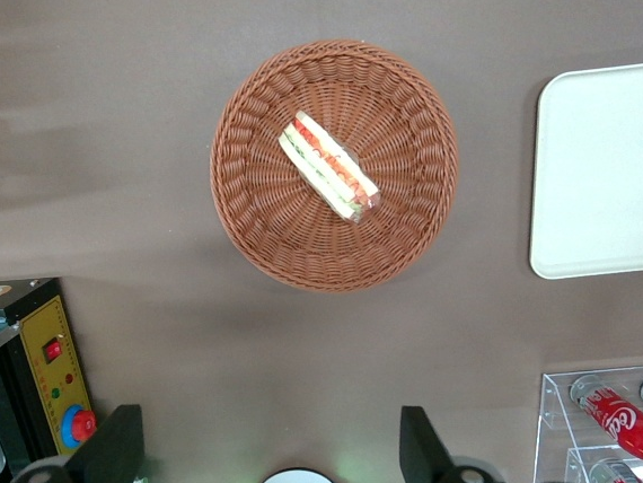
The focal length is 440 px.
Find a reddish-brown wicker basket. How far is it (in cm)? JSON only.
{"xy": [363, 94], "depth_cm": 52.5}
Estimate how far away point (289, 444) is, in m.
0.70
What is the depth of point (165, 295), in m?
0.62
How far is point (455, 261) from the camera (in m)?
0.60
